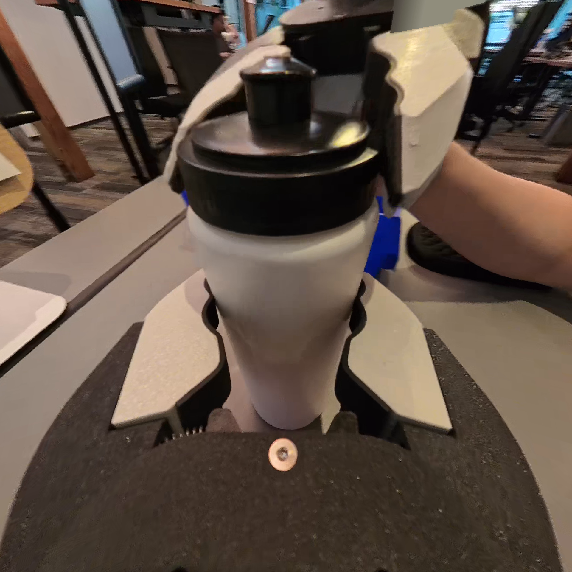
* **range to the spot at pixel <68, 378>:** 9 inches.
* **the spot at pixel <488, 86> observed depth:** 59 inches.
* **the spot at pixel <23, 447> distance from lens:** 7 inches.
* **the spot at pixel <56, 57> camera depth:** 135 inches.
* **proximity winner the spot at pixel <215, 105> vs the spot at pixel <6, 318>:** The spot at pixel <215, 105>.
